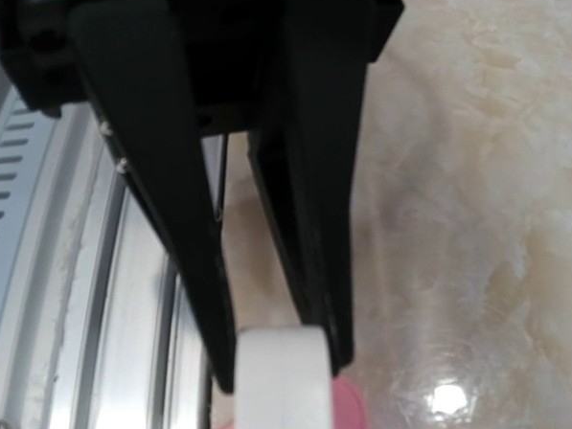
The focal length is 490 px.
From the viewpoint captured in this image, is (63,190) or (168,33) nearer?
(168,33)

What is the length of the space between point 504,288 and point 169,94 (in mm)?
145

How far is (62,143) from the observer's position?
0.219 m

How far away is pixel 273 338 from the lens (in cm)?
8.2

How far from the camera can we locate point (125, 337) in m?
0.171

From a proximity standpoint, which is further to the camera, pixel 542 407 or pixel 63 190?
pixel 63 190

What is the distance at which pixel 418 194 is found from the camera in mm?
194

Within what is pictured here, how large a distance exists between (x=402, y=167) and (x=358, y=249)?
4.3cm

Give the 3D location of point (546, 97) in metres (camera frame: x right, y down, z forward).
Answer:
(0.126, -0.057, 0.217)

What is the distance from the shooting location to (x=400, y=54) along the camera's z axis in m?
0.236

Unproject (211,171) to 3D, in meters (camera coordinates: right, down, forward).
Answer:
(-0.032, -0.018, 0.206)

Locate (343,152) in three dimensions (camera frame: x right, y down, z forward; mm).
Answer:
(10, -11, 85)

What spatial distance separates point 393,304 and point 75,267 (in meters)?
0.124

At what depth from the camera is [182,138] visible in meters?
0.079

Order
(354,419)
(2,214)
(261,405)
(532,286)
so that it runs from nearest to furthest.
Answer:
(261,405)
(354,419)
(532,286)
(2,214)

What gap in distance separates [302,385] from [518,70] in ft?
0.702

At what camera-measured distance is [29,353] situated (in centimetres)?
16.8

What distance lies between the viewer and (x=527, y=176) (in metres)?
0.195

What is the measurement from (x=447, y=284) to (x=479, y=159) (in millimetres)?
61

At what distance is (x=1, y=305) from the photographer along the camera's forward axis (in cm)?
17.8

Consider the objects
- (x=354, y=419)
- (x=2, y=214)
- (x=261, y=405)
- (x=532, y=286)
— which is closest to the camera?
(x=261, y=405)

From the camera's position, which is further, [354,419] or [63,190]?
[63,190]

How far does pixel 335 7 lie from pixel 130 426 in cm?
14.4
